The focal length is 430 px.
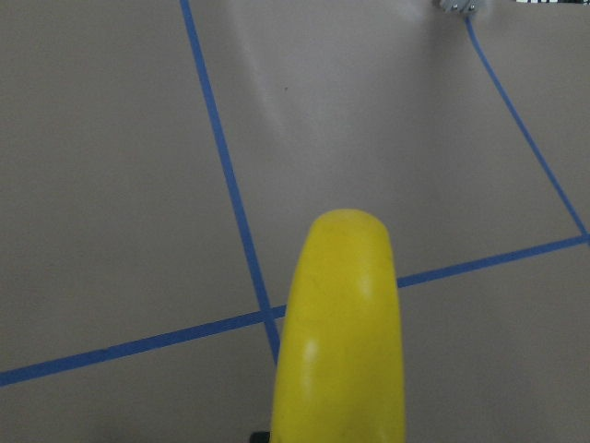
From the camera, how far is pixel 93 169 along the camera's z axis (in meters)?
0.401

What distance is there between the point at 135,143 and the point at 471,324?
366 mm

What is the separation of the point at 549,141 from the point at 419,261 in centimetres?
24.9

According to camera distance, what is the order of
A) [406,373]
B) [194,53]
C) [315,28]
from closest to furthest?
1. [406,373]
2. [194,53]
3. [315,28]

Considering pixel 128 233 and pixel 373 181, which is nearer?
pixel 128 233

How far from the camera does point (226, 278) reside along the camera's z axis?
1.249ft

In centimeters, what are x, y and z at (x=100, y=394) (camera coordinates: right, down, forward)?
(-14.9, 13.1, 32.8)

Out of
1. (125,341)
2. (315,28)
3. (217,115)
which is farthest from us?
(315,28)

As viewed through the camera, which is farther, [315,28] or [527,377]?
[315,28]

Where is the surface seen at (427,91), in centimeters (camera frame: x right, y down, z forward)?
(15.9, -15.8, 51.4)

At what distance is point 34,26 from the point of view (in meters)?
0.455

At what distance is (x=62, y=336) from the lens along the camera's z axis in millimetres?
340

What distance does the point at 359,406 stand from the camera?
114 mm

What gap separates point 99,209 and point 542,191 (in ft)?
1.532

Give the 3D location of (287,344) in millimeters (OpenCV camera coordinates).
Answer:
(-2, 38, 134)

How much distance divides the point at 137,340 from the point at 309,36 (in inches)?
15.38

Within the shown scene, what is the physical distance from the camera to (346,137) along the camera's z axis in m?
0.465

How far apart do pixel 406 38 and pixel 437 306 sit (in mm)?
345

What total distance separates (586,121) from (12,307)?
2.167 feet

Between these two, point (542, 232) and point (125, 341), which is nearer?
point (125, 341)

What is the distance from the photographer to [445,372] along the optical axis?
14.97 inches

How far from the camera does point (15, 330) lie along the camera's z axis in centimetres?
33.5

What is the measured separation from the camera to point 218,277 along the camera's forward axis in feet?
1.247
